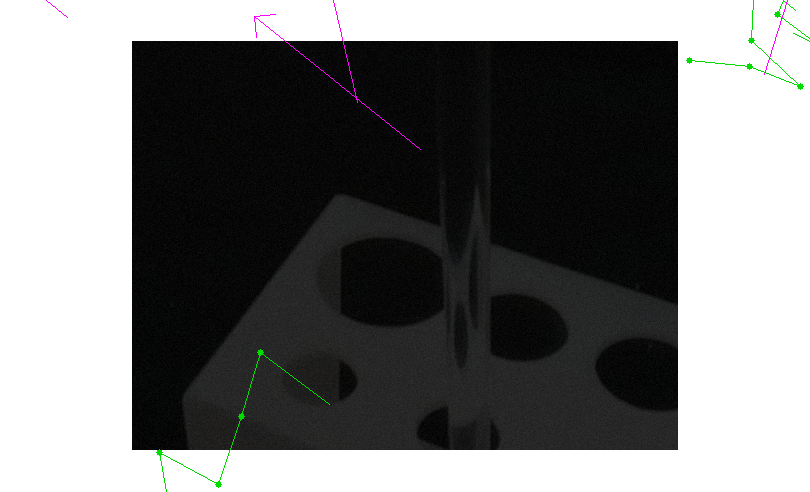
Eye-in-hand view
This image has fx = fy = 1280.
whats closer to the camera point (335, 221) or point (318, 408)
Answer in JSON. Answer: {"value": "point (318, 408)"}
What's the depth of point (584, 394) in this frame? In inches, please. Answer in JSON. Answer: {"value_in": 10.4}
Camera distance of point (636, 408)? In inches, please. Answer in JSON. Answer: {"value_in": 10.4}
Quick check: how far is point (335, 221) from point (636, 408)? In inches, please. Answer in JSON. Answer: {"value_in": 3.2}
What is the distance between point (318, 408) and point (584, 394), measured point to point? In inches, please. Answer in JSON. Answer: {"value_in": 2.1}
